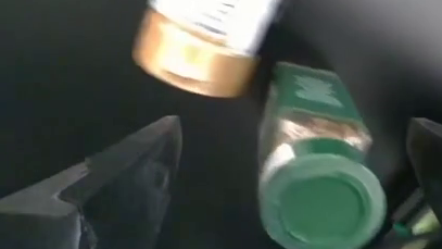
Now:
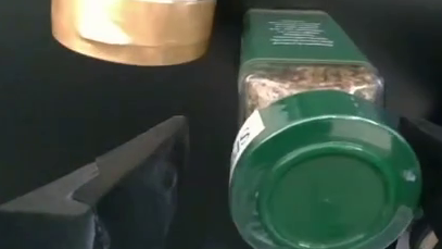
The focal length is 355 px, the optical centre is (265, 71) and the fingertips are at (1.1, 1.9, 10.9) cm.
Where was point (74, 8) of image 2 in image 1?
[160, 45]
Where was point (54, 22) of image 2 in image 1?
[137, 48]
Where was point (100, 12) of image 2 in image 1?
[180, 54]
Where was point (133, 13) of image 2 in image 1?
[203, 59]
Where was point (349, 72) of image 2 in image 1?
[349, 127]
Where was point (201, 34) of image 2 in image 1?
[244, 78]
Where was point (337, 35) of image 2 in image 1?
[344, 97]
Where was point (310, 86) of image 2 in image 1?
[318, 132]
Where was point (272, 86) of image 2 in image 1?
[293, 127]
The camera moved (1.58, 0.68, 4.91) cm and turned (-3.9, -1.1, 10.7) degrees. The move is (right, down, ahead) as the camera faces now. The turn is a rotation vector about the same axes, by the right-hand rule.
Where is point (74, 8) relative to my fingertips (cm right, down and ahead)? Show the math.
Match in image 1: (160, 45)
Lens distortion: small
Without the rotation = (160, 45) rotated by (3.9, 1.1, -10.7) degrees = (162, 40)
Shift in x = 162 − 74 = 88 px
Pixels from centre = 162 − 265 = -103 px
Depth = (focal length × move right − pixels from centre × move ahead) ÷ shift = (355 × 1.58 − (-103) × 4.91) ÷ 88 = (560.9 − (-505.73)) ÷ 88 = 1066.63 ÷ 88 = 12.1 cm
Right of the camera = (x − centre x) × depth ÷ focal length = (74 − 265) × 12.1 ÷ 355 = -6.5 cm
Down from the camera = (y − centre y) × depth ÷ focal length = (8 − 71) × 12.1 ÷ 355 = -2.1 cm
Offset = (right, down, depth) − fingertips = (-6.5, -2.1, 12.1) − (1.1, 1.9, 10.9) = (-7.6, -4.0, 1.2) cm
Between the fingers? no
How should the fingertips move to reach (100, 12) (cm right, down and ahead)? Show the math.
Match in image 1: (180, 54)
Lens distortion: small
Without the rotation = (180, 54) rotated by (3.9, 1.1, -10.7) degrees = (183, 45)
Shift in x = 183 − 100 = 83 px
Pixels from centre = 183 − 265 = -82 px
Depth = (focal length × move right − pixels from centre × move ahead) ÷ shift = (355 × 1.58 − (-82) × 4.91) ÷ 83 = (560.9 − (-402.62)) ÷ 83 = 963.52 ÷ 83 = 11.6 cm
Right of the camera = (x − centre x) × depth ÷ focal length = (100 − 265) × 11.6 ÷ 355 = -5.4 cm
Down from the camera = (y − centre y) × depth ÷ focal length = (12 − 71) × 11.6 ÷ 355 = -1.9 cm
Offset = (right, down, depth) − fingertips = (-5.4, -1.9, 11.6) − (1.1, 1.9, 10.9) = (-6.5, -3.8, 0.7) cm
Between the fingers? no
